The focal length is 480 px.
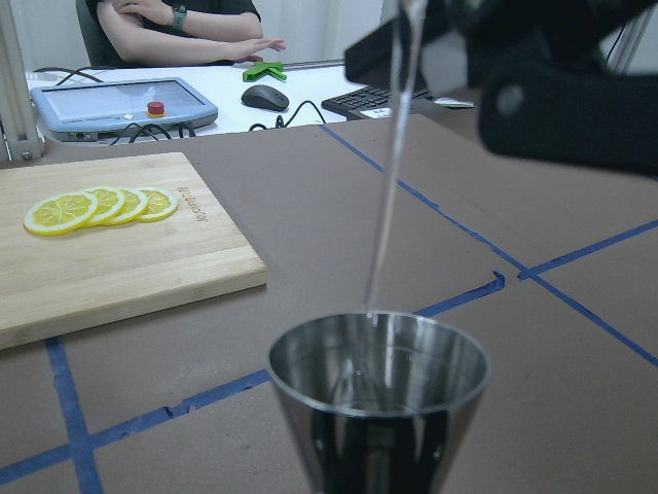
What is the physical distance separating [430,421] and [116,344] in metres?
0.279

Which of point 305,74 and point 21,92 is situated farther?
point 305,74

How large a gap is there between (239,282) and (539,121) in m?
0.317

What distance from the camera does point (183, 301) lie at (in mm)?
362

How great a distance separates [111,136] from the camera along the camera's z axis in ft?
2.701

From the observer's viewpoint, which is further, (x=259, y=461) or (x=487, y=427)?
(x=487, y=427)

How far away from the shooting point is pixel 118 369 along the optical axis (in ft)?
1.011

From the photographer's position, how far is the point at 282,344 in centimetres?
12.7

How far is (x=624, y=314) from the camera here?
0.426 metres

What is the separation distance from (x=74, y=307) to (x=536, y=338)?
348 millimetres

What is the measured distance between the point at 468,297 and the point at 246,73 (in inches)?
38.82

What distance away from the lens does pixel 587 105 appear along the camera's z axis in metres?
0.082

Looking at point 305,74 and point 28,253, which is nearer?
point 28,253

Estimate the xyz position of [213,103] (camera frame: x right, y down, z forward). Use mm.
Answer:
(-230, -290, 947)

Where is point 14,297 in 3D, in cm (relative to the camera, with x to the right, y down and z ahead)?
(-21.5, 3.3, 32.6)

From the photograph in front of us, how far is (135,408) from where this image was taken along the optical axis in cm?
28.7

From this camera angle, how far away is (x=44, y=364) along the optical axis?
305 millimetres
